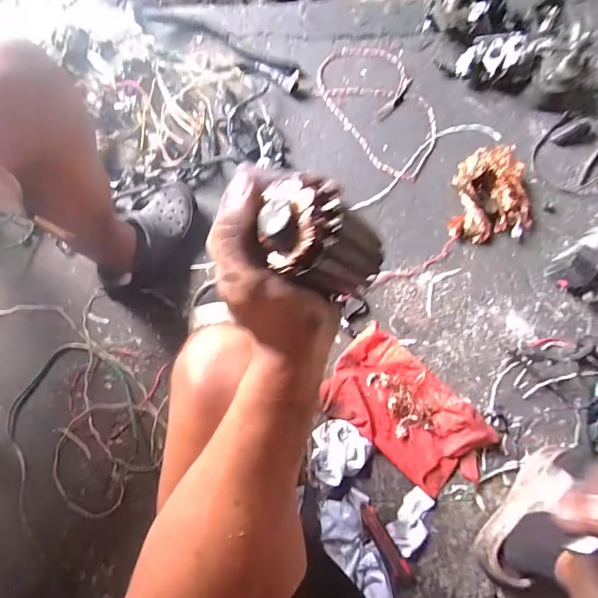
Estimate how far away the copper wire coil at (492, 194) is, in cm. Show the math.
Edges: (498, 144), (514, 238)
True span ≈ 20.2 cm
Span in pixels = √((514 - 498)² + (238 - 144)²) = 95 px
Focal length ≈ 400 px
Depth = focal length × true span / span in pixels = 400 × 20.2 / 95 = 85.1 cm
